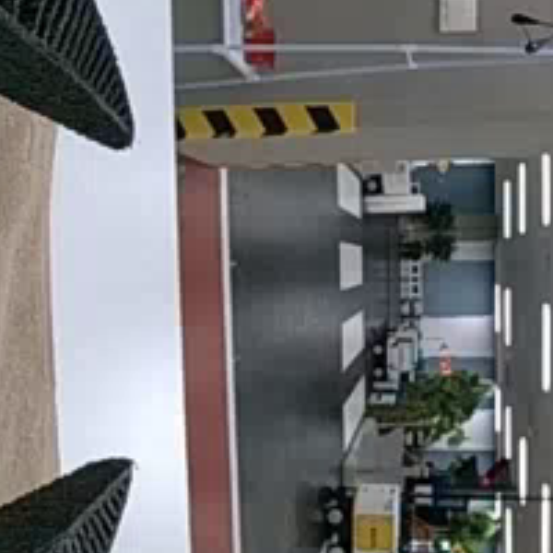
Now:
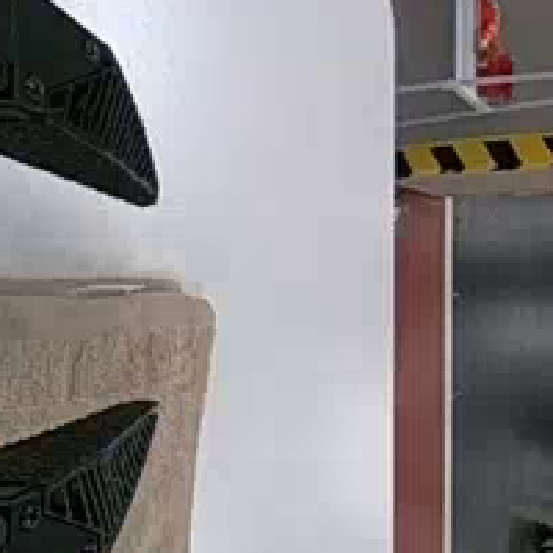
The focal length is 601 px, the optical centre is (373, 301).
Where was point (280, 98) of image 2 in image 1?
out of view
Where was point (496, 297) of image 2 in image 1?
[272, 269]
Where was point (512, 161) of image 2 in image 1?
[280, 127]
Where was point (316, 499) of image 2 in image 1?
[123, 260]
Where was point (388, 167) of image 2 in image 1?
[167, 49]
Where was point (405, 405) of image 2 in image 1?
[187, 365]
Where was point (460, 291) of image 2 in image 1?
[237, 263]
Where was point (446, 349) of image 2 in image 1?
[226, 315]
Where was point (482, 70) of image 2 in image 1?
[248, 39]
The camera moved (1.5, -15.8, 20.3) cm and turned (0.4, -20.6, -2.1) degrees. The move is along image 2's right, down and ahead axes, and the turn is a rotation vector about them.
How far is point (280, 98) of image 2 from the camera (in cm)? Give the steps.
Same point in image 1: out of view, so can't triangulate
Depth by eye ≈ 32.2 cm
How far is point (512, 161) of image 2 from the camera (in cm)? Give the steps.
Same point in image 1: (280, 127)
Lens distortion: small
Corrected for the turn = (280, 127) rotated by (-0.4, 20.6, 2.1) degrees = (505, 130)
Disparity in y = 130 - 161 = -31 px
Pixels from centre = 130 - 301 = -171 px
Depth = (focal length * move down - pixels from centre * move ahead) / disparity = (601 * (-15.8) - (-171) * 20.3) / (-31) = (-9495.8 - (-3471.3)) / (-31) = -6024.5 / (-31) = 194.3 cm
